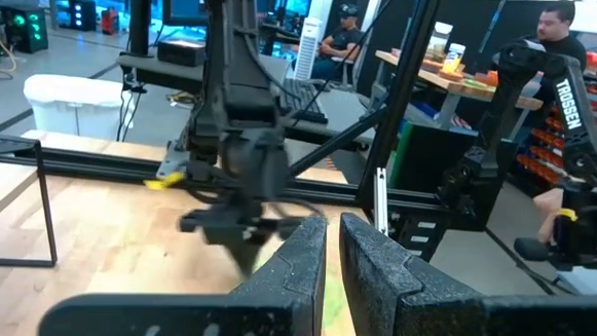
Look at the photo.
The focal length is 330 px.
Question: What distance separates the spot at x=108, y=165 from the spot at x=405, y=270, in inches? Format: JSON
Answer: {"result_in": 28.0}

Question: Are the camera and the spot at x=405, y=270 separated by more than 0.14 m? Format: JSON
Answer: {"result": false}

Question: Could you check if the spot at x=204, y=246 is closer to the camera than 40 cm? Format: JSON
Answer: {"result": false}

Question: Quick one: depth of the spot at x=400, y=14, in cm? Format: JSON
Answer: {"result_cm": 345.1}

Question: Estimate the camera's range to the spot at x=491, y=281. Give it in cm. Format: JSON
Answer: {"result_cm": 201.1}

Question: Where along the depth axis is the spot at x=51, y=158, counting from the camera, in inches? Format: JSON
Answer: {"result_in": 24.9}

